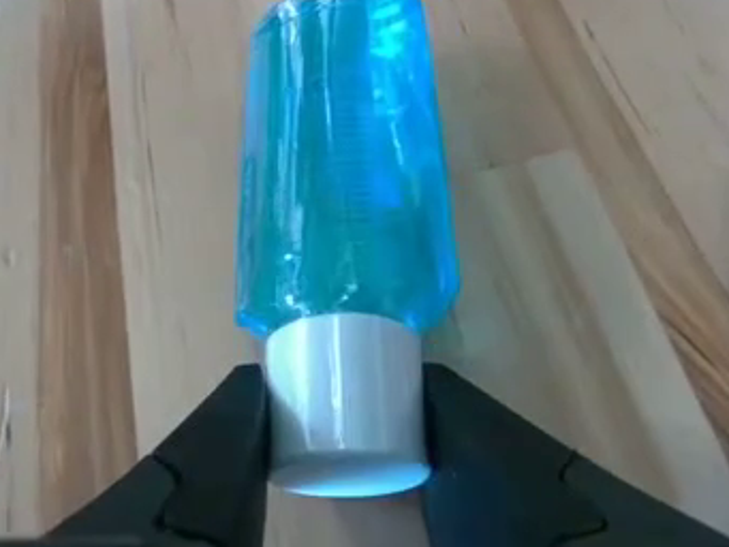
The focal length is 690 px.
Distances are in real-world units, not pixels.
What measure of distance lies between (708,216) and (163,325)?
3.69 inches

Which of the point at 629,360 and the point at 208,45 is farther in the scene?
the point at 208,45

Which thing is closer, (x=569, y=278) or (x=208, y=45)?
(x=569, y=278)

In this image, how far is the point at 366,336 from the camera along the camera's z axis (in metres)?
0.095

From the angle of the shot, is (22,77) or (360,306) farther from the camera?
(22,77)

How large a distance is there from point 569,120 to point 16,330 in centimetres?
11.0

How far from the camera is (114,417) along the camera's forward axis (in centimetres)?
11.3

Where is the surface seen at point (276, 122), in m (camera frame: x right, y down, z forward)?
(-0.015, -0.025, 0.114)

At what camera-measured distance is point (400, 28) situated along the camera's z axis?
120mm

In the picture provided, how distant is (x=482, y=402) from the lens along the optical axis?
9.2 centimetres

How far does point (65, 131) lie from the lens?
145mm

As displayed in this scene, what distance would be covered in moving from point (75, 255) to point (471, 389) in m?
0.081

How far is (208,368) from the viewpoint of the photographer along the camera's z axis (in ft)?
0.382

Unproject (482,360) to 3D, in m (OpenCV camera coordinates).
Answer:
(0.018, 0.014, 0.113)

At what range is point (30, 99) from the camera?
151 mm

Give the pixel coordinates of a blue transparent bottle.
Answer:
(343,169)

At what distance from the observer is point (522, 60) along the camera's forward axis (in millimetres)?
141

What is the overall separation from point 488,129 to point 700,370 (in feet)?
0.181
